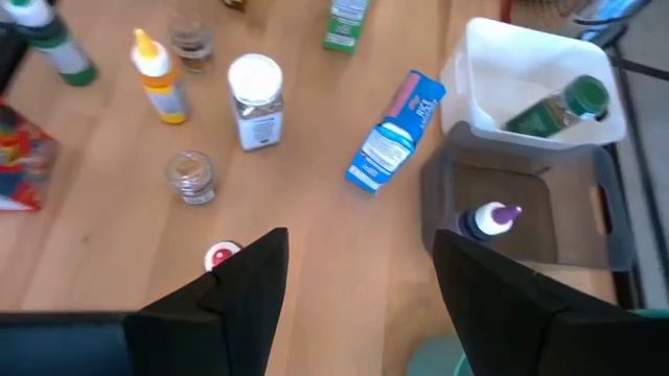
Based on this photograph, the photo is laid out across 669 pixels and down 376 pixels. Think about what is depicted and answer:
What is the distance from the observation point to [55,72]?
363 mm

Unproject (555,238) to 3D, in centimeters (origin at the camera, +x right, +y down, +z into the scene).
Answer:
(27.4, 6.4, 41.8)

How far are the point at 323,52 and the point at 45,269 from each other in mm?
376

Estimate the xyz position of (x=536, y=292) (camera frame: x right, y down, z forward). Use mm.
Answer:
(39, 21, 66)

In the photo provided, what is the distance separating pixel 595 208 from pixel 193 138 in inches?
17.86

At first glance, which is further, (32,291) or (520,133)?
(520,133)

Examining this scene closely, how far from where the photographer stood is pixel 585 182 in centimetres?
39.4

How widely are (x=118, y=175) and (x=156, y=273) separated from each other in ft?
0.35

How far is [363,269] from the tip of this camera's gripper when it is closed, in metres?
0.26

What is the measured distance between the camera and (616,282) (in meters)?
0.41

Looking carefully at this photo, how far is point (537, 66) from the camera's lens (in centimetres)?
46.7

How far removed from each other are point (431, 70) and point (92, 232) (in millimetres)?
441

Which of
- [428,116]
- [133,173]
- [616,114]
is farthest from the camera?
[616,114]

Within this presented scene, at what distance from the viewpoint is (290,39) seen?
0.44 m

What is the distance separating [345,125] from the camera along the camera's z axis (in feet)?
1.35

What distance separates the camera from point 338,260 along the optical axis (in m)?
0.36

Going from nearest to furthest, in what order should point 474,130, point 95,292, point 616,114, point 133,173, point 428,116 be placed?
point 428,116
point 95,292
point 133,173
point 474,130
point 616,114

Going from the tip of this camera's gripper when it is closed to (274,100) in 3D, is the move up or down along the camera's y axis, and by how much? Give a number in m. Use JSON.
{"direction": "up", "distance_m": 0.093}

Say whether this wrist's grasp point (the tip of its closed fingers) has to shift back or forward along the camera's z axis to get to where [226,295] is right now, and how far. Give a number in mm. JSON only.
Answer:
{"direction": "back", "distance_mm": 45}

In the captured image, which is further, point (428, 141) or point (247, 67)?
point (428, 141)

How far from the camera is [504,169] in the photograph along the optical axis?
1.432 feet

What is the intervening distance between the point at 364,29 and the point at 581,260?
15.43 inches

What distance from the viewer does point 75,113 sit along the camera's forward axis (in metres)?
0.35

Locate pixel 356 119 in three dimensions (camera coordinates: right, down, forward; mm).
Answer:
(28, -82, 419)

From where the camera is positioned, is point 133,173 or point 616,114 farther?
point 616,114

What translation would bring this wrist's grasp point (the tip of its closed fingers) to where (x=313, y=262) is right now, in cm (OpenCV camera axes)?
(-3.2, 6.0, 24.3)

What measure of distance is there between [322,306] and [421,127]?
0.647 feet
